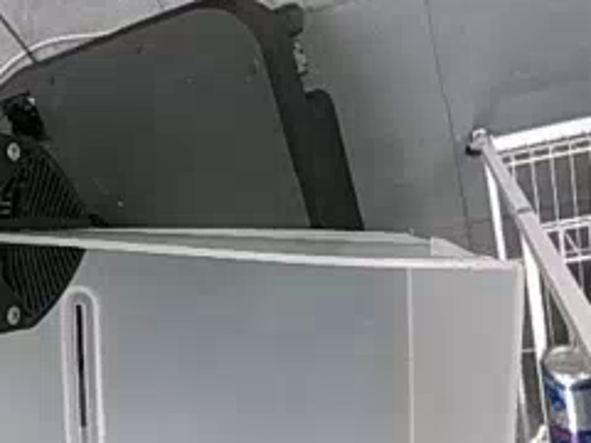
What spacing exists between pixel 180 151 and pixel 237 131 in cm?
7.7

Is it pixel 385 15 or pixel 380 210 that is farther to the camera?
pixel 380 210

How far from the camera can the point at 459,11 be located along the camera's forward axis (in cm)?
82.1

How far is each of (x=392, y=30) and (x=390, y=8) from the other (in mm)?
33

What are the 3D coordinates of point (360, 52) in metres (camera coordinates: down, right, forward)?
(-0.268, 0.101, 0.868)

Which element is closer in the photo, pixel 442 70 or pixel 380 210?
pixel 442 70

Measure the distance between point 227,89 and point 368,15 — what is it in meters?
0.355

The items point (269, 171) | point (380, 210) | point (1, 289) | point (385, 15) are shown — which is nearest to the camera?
point (1, 289)

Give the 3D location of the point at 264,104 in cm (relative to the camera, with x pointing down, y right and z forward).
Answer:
(-13.0, -3.6, 59.5)

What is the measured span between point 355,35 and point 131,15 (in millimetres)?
393

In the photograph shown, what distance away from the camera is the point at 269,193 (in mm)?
633

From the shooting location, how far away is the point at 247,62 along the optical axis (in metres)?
0.583

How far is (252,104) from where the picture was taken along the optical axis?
0.597m

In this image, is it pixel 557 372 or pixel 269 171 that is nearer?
pixel 557 372

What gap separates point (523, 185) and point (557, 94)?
0.468 feet

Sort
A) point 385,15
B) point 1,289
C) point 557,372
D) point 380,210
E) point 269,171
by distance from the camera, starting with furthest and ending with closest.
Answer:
point 380,210
point 385,15
point 269,171
point 557,372
point 1,289

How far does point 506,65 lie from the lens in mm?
836

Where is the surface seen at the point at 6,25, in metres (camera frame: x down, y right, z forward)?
(-0.375, -0.552, 0.974)

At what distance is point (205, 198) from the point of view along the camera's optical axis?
0.653m

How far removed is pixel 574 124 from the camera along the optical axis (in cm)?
76.8

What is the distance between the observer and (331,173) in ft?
2.575

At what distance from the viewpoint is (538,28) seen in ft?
2.660

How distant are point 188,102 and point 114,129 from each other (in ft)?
0.352
